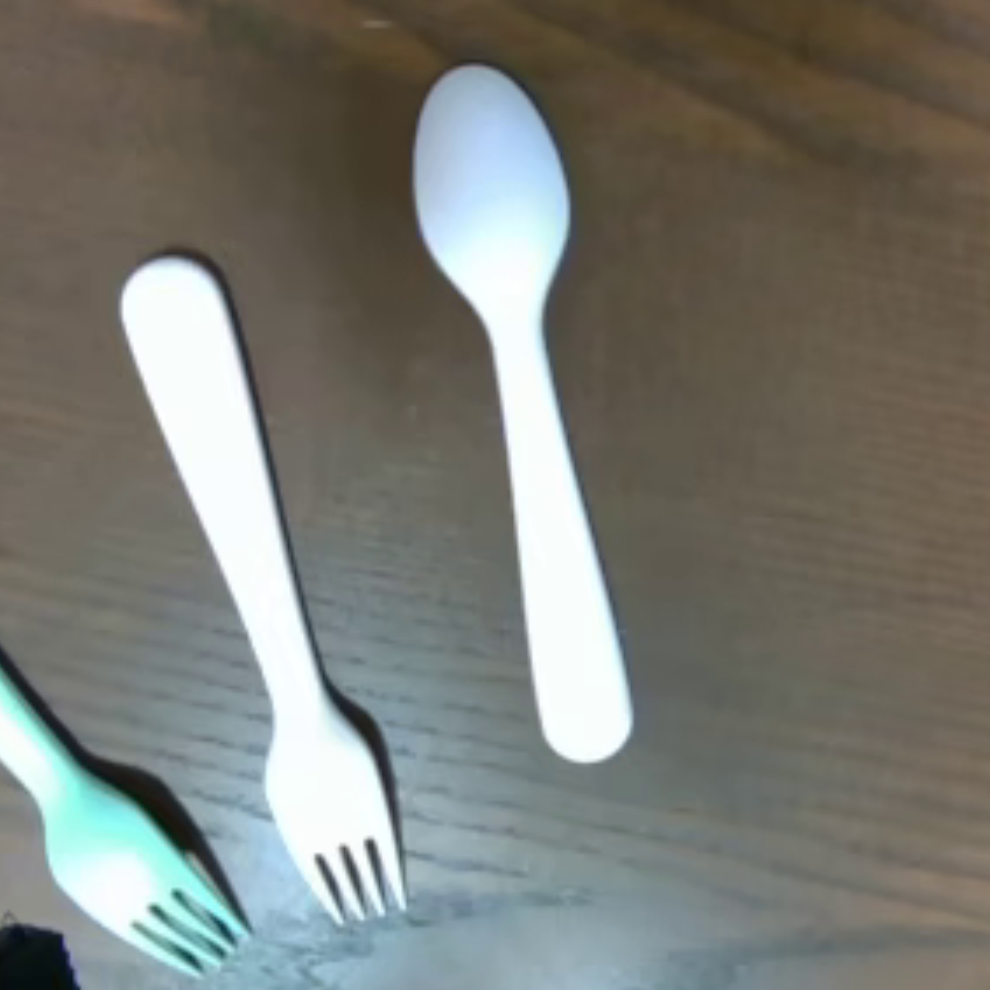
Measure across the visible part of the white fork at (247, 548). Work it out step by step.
Physical size ≈ 16.0 cm
Edges: (154, 261), (366, 916)
Apparent size = √((366 - 154)² + (916 - 261)²) = 688 px
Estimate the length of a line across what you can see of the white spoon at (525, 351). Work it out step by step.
Physical size ≈ 16.1 cm
Edges: (462, 67), (614, 750)
Apparent size = √((614 - 462)² + (750 - 67)²) = 700 px
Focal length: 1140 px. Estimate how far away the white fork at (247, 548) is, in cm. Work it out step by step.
Distance = focal length × physical size / apparent size = 1140 × 16.0 / 688 = 26.5 cm
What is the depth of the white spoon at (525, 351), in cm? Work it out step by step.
Distance = focal length × physical size / apparent size = 1140 × 16.1 / 700 = 26.2 cm
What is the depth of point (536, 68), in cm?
25.4
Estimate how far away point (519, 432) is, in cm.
26.5
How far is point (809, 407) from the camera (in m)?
0.27
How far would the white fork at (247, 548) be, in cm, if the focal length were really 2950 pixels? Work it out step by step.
Distance = focal length × physical size / apparent size = 2950 × 16.0 / 688 = 68.6 cm
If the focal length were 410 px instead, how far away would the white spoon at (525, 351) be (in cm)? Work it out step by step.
Distance = focal length × physical size / apparent size = 410 × 16.1 / 700 = 9.4 cm
